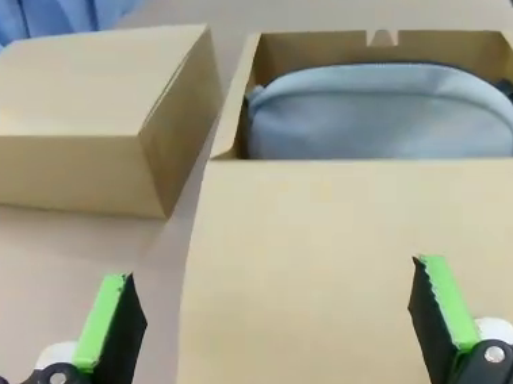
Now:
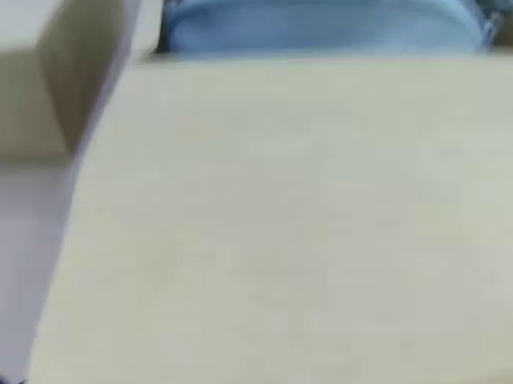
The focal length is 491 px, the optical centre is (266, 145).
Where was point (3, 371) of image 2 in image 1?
out of view
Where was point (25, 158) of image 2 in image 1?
[126, 217]
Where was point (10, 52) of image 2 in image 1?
[115, 135]
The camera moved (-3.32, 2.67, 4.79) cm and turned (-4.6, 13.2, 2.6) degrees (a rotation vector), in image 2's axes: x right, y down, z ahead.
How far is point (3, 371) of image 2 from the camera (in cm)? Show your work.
In image 1: out of view, so can't triangulate
Estimated depth ≈ 19.5 cm
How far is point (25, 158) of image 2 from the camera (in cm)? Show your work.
In image 1: (126, 217)
Lens distortion: too large to triangulate
Estimated depth ≈ 29.8 cm
